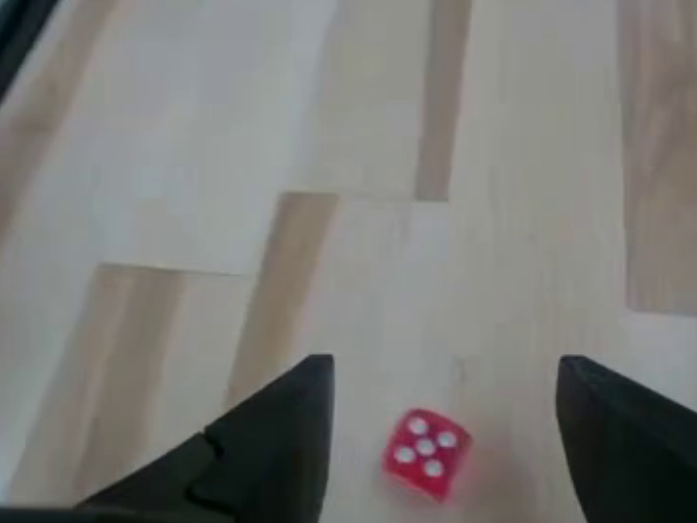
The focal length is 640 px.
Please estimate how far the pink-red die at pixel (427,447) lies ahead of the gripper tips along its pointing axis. 16 millimetres
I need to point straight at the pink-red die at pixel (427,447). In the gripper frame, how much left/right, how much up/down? 2 millimetres to the left, then 25 millimetres down
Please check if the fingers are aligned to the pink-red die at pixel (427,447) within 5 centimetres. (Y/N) Y
